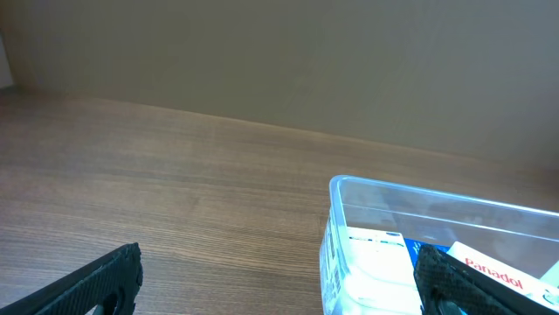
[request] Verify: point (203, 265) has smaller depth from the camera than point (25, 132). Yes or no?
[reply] Yes.
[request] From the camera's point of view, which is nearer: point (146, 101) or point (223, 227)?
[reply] Looking at point (146, 101) and point (223, 227), the camera sits closer to point (223, 227).
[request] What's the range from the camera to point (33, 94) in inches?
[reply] From where the picture was taken, point (33, 94) is about 22.7 inches away.
